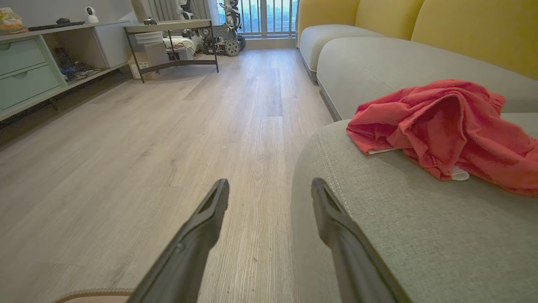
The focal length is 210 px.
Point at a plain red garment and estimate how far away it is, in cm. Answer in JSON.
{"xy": [445, 122], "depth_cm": 21.0}
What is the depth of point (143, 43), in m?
1.854
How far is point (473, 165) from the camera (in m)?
0.212
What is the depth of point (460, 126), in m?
0.200
